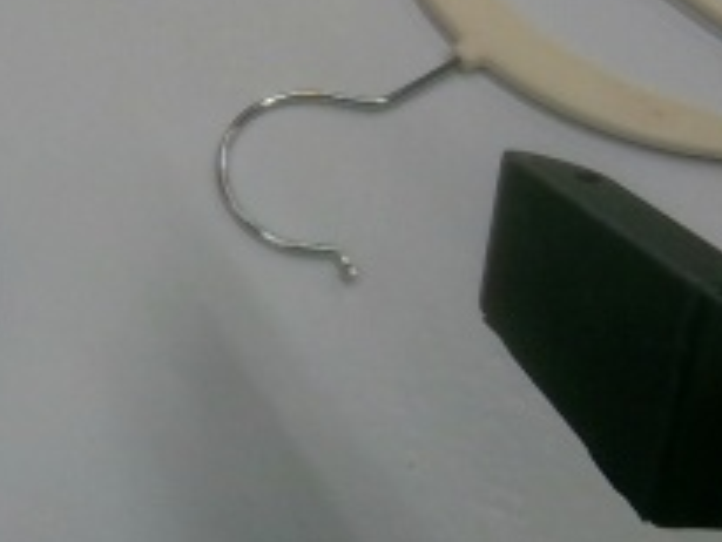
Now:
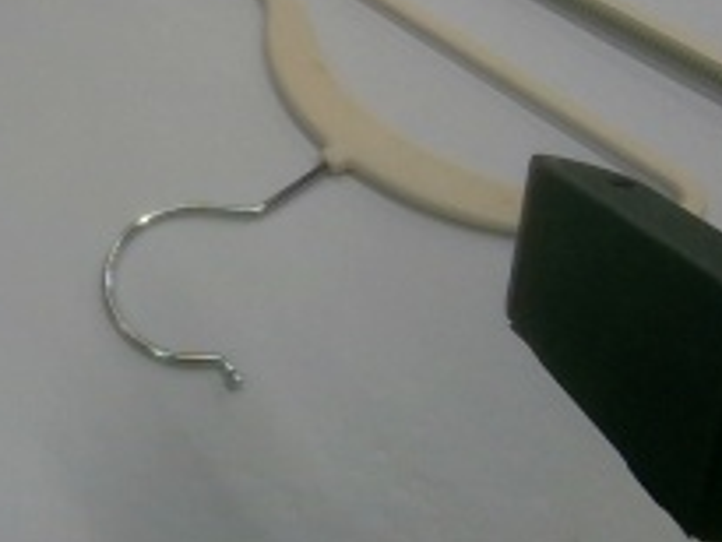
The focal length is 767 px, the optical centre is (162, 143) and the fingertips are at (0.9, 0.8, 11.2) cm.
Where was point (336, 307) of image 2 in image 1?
[459, 209]
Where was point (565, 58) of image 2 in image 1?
out of view
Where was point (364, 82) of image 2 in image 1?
out of view
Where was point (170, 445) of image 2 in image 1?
[280, 330]
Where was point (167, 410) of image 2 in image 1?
[275, 299]
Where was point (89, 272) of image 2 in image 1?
[202, 152]
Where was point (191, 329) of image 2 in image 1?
[306, 216]
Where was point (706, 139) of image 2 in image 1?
out of view
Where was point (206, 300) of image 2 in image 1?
[322, 190]
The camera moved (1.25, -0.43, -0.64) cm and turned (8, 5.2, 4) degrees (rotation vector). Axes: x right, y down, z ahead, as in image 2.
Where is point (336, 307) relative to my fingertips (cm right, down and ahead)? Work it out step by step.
In image 1: (459, 209)
Lens distortion: small
Corrected for the turn = (459, 209) rotated by (-8, -5.2, -4) degrees = (394, 297)
Disparity in x = 394 - 336 = 58 px
Pixels from centre = 394 - 162 = 232 px
Depth = (focal length × move right - pixels from centre × move ahead) / disparity = (767 × 1.25 - 232 × (-0.64)) / 58 = (958.75 - (-148.48)) / 58 = 1107.23 / 58 = 19.1 cm
Right of the camera = (x - centre x) × depth / focal length = (336 - 162) × 19.1 / 767 = 4.3 cm
Down from the camera = (y - centre y) × depth / focal length = (307 - 143) × 19.1 / 767 = 4.1 cm
Offset = (right, down, depth) - fingertips = (4.3, 4.1, 19.1) - (0.9, 0.8, 11.2) = (3.4, 3.3, 7.9) cm
Would the fingertips close on that exact spot? no
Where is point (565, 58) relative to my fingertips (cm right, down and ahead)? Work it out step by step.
In image 1: out of view, so can't triangulate
Depth by eye ≈ 25.0 cm
Right of the camera = (x - centre x) × depth / focal length = (565 - 162) × 25.0 / 767 = 13.1 cm
Down from the camera = (y - centre y) × depth / focal length = (58 - 143) × 25.0 / 767 = -2.8 cm
Offset = (right, down, depth) - fingertips = (13.1, -2.8, 25.0) - (0.9, 0.8, 11.2) = (12.2, -3.6, 13.8) cm
Would the fingertips close on that exact spot? no
